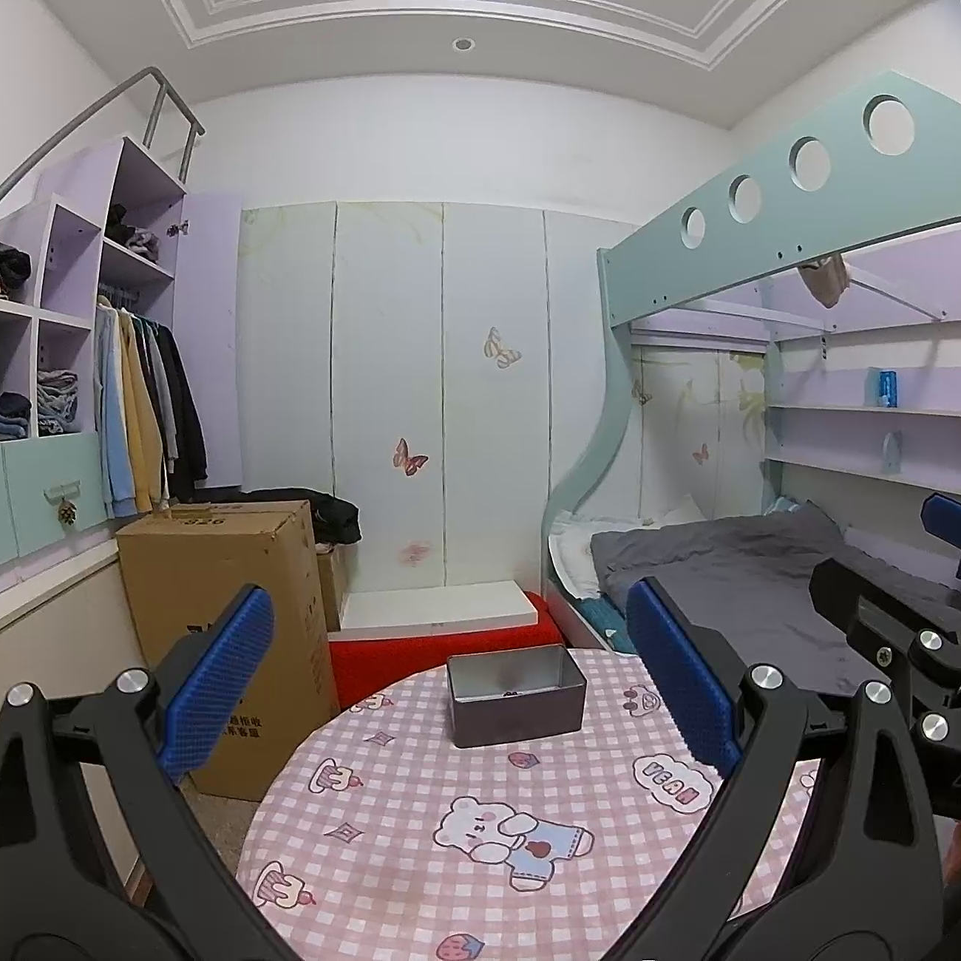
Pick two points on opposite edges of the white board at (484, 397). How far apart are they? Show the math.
Physical size ~ 38.6 cm
Edges: (443, 397), (548, 397)
Size in pixels = 548 - 443 = 105 px
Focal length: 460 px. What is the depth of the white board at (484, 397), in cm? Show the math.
Depth = focal length * physical size / size in pixels = 460 * 38.6 / 105 = 169.1 cm
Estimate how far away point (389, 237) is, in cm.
153.9
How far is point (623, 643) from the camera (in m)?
1.087
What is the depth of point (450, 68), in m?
1.472
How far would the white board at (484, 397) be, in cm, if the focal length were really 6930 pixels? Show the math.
Depth = focal length * physical size / size in pixels = 6930 * 38.6 / 105 = 2547.6 cm
